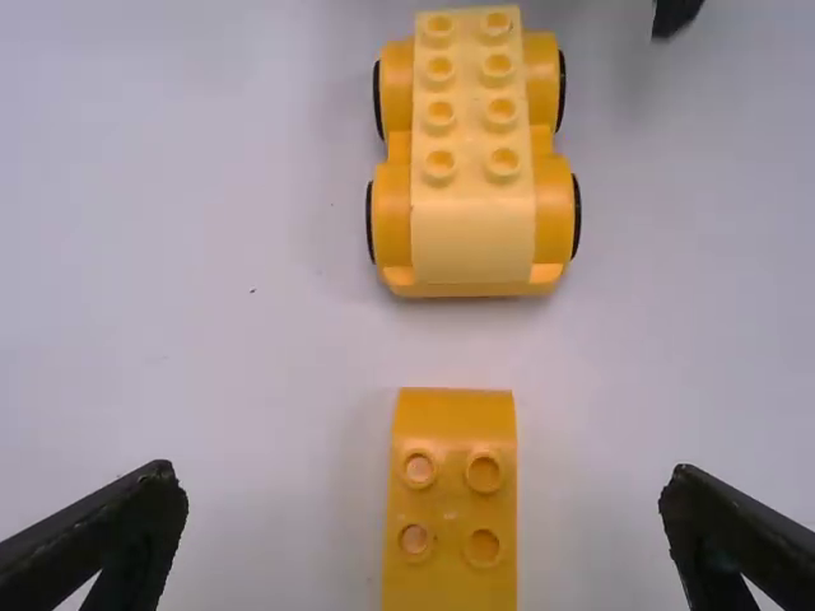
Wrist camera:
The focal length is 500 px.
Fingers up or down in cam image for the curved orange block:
Down.
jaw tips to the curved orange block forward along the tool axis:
1.5 cm.
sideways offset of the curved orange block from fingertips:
Right: 0.8 cm.
